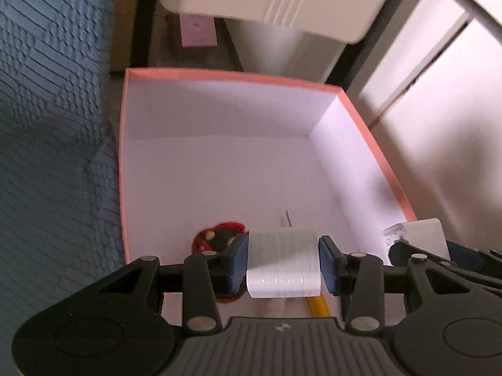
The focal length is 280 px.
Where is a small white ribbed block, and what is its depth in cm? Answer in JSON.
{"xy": [283, 257], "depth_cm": 13.4}
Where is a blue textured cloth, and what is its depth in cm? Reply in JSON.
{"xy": [53, 177], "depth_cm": 26.3}
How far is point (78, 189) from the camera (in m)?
0.274
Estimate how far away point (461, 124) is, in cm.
35.5
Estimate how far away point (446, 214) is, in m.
0.401
